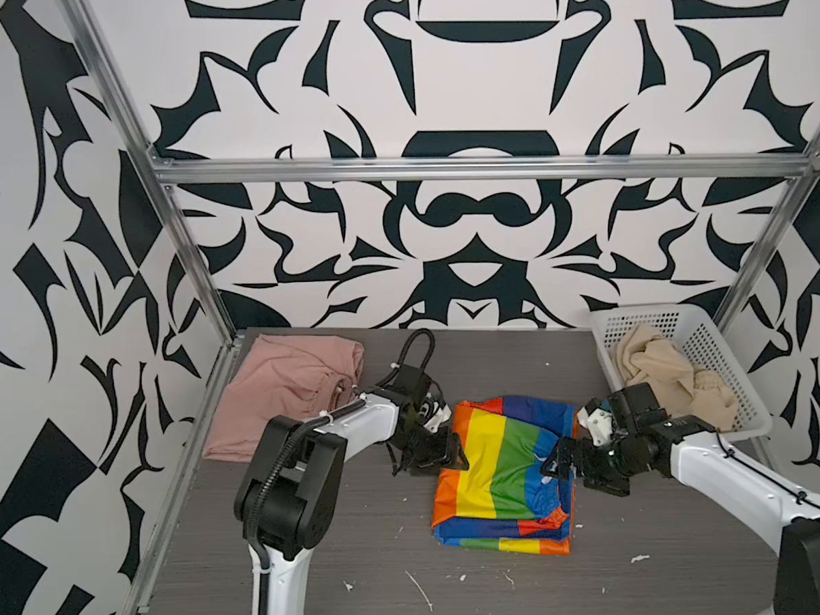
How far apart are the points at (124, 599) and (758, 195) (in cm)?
139.5
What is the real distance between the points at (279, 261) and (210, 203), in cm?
17.4
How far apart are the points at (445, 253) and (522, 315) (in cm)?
24.8
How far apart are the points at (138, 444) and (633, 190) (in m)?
1.05
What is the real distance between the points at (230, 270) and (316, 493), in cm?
79.8
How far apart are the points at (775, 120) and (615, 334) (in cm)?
48.4
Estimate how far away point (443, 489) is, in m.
0.94
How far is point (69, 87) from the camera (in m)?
0.78
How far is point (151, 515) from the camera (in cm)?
96.1
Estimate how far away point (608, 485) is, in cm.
81.2
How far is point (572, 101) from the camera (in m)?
0.88
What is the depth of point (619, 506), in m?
0.96
